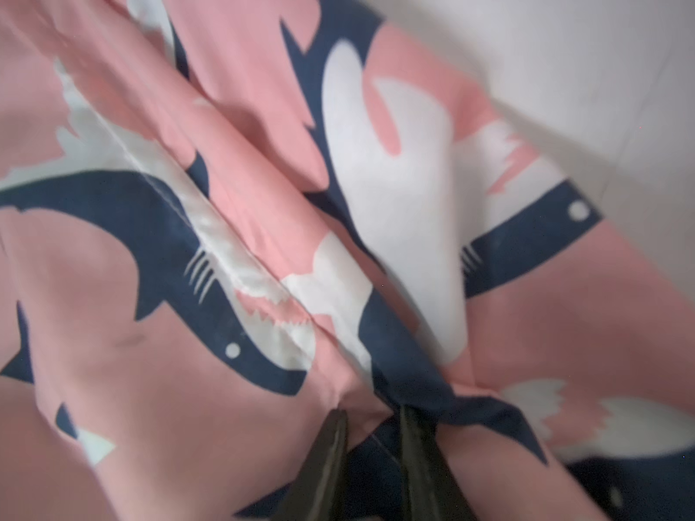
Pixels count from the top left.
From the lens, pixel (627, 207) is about 74 mm away.
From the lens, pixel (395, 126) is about 81 mm away.
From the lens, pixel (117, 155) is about 112 mm away.
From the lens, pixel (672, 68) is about 67 mm away.
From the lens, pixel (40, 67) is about 122 mm away.
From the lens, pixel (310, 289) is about 103 mm away.
